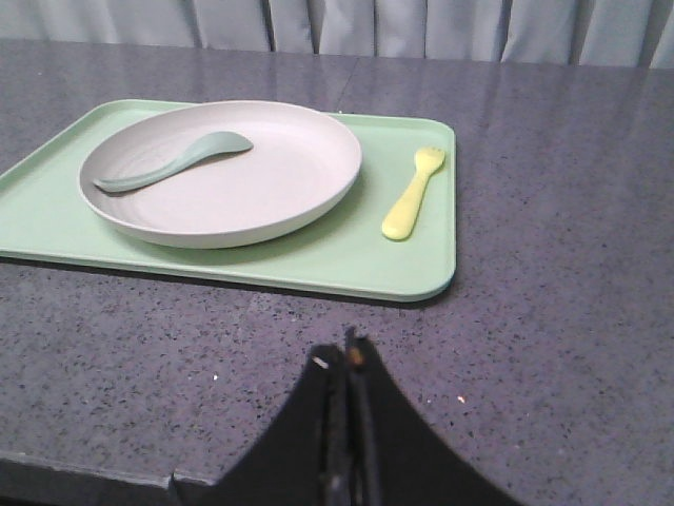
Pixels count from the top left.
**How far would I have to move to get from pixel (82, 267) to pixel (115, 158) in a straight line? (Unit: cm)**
roughly 12.1 cm

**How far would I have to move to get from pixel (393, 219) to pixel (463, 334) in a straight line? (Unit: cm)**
roughly 11.3 cm

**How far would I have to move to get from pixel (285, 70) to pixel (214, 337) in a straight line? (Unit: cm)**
roughly 47.5 cm

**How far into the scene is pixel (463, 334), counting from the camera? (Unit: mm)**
roughly 310 mm

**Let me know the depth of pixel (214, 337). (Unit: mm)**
roughly 309 mm

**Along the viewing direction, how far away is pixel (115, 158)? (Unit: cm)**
roughly 44.6 cm

